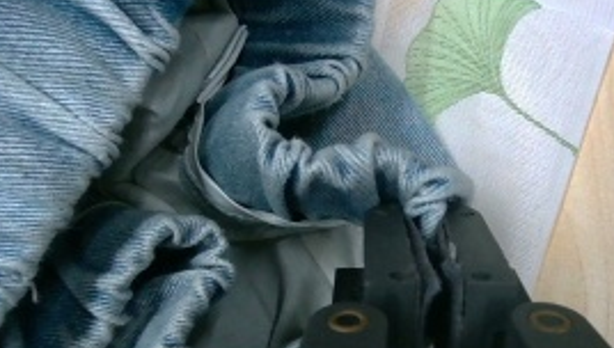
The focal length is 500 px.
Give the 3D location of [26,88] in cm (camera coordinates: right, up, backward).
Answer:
(-4.8, 1.5, -9.5)

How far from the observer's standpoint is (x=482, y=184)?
0.137m

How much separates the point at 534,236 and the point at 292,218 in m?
0.068

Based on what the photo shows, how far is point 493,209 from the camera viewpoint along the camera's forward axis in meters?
0.134

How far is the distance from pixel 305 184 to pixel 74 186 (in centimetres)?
4.0

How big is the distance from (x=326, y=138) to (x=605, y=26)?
0.091 m

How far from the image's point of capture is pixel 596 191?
0.414ft

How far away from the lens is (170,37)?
0.316 feet

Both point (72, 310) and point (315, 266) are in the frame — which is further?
point (315, 266)

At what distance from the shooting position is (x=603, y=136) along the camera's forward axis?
13.0 cm

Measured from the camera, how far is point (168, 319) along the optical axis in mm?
90

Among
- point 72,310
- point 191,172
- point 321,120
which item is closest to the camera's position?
point 72,310

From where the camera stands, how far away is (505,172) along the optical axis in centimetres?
13.6

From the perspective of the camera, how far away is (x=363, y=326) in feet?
0.221

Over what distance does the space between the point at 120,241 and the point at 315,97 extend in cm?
6.2

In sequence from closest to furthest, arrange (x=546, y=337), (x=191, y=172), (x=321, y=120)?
(x=546, y=337) < (x=191, y=172) < (x=321, y=120)

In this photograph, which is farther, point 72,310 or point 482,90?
point 482,90

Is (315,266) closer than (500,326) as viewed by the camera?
No

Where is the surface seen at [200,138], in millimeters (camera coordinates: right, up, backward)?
(-24, 8, -120)

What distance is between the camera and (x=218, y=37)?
143mm

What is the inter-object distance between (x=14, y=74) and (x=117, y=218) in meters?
0.029

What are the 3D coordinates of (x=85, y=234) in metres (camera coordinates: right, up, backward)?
(-0.039, -0.011, -0.096)

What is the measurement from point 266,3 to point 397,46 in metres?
0.043
